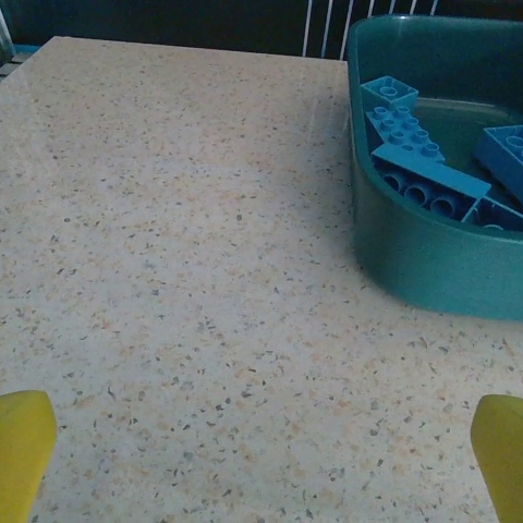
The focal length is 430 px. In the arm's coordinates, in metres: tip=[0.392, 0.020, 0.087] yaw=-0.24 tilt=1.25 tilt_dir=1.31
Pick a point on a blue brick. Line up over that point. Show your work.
Blue brick: pixel (385, 92)
Spot straight below the gripper: (248, 511)
Error right in the picture ≈ 0.095 m
Error up in the picture ≈ 0.280 m
Picture right, in the arm's axes = (cos(yaw), sin(yaw)) = (cos(-0.24), sin(-0.24)) = (0.971, -0.238)
Picture up, in the arm's axes = (-sin(yaw), cos(yaw)) = (0.238, 0.971)
Move = error right × picture right + error up × picture up = 0.095 × (0.971, -0.238) + 0.280 × (0.238, 0.971) = (0.159, 0.249) m
New position = tip + move = (0.392, 0.020) + (0.159, 0.249) = (0.551, 0.269) m
Length of the move = √(0.159² + 0.249²) = 0.295 m
Already lined up (within 0.02 m)? 0.295 ≥ 0.02, so no
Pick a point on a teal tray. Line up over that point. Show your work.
Teal tray: pixel (482, 73)
Spot straight below the gripper: (248, 511)
Error right in the picture ≈ 0.171 m
Error up in the picture ≈ 0.296 m
Picture right, in the arm's axes = (cos(yaw), sin(yaw)) = (cos(-0.24), sin(-0.24)) = (0.971, -0.238)
Picture up, in the arm's axes = (-sin(yaw), cos(yaw)) = (0.238, 0.971)
Move = error right × picture right + error up × picture up = 0.171 × (0.971, -0.238) + 0.296 × (0.238, 0.971) = (0.236, 0.247) m
New position = tip + move = (0.392, 0.020) + (0.236, 0.247) = (0.628, 0.267) m
Length of the move = √(0.236² + 0.247²) = 0.342 m
Already lined up (within 0.02 m)? 0.342 ≥ 0.02, so no
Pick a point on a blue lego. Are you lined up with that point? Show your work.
Blue lego: pixel (521, 160)
Spot straight below the gripper: (248, 511)
Error right in the picture ≈ 0.160 m
Error up in the picture ≈ 0.186 m
Picture right, in the arm's axes = (cos(yaw), sin(yaw)) = (cos(-0.24), sin(-0.24)) = (0.971, -0.238)
Picture up, in the arm's axes = (-sin(yaw), cos(yaw)) = (0.238, 0.971)
Move = error right × picture right + error up × picture up = 0.160 × (0.971, -0.238) + 0.186 × (0.238, 0.971) = (0.200, 0.143) m
New position = tip + move = (0.392, 0.020) + (0.200, 0.143) = (0.592, 0.163) m
Length of the move = √(0.200² + 0.143²) = 0.246 m
Lined up (within 0.02 m)? 0.246 ≥ 0.02, so no
